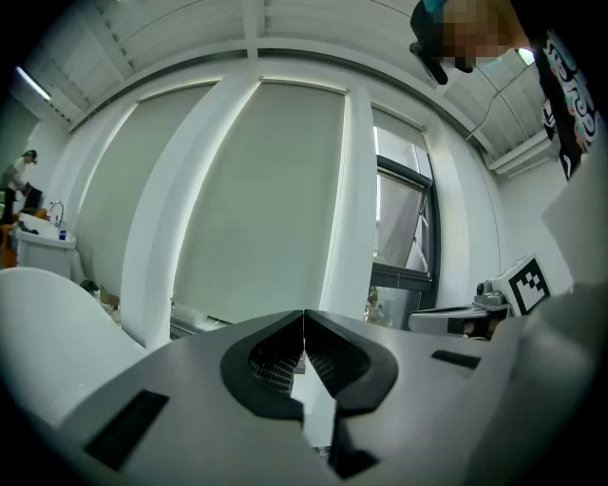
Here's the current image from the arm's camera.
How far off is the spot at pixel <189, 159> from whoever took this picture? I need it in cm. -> 59.7
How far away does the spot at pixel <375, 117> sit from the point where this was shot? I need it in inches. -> 50.6
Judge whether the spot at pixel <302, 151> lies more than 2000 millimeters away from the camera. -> No
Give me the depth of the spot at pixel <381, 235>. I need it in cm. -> 127.2
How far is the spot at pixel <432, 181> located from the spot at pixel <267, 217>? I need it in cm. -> 170.3
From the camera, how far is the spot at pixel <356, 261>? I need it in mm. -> 540
